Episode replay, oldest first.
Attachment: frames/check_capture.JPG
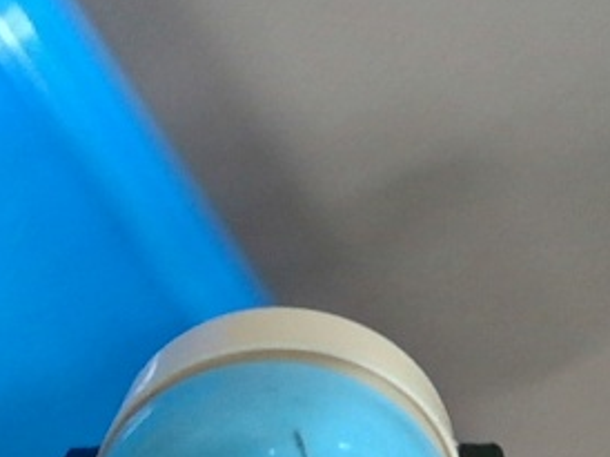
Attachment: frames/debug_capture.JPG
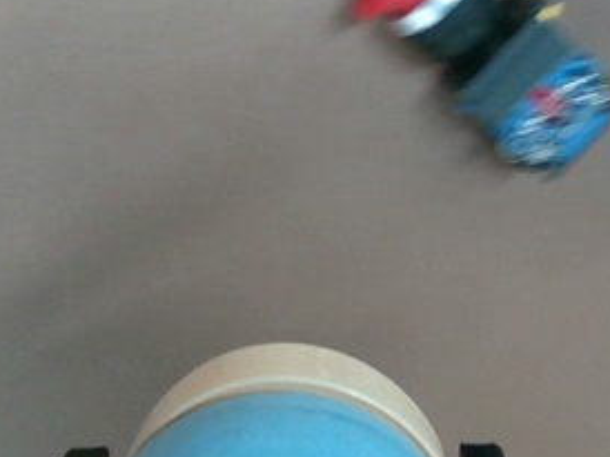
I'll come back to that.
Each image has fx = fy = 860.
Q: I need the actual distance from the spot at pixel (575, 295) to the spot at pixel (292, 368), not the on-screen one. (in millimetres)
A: 179 mm
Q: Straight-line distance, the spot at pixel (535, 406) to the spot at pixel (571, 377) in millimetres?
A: 16 mm
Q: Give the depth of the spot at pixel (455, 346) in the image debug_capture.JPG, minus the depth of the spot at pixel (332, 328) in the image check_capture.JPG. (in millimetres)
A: 156 mm
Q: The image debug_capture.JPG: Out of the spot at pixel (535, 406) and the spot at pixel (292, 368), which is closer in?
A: The spot at pixel (292, 368)
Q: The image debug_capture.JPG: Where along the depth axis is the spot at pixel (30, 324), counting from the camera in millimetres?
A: 282 mm
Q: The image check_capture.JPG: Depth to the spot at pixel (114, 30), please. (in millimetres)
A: 210 mm
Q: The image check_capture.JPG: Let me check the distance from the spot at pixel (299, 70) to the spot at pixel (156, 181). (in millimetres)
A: 49 mm
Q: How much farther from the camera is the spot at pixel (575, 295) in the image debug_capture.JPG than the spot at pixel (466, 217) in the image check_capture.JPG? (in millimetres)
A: 69 mm
